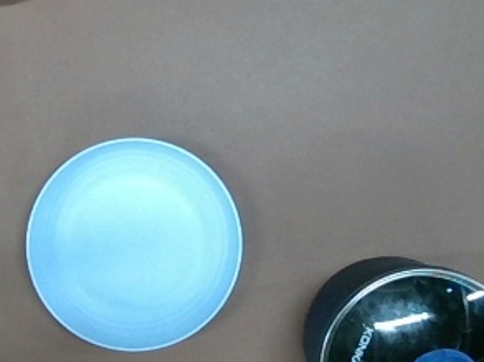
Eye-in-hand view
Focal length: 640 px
object width the blue plate: 8 in
the blue plate camera distance: 24 in
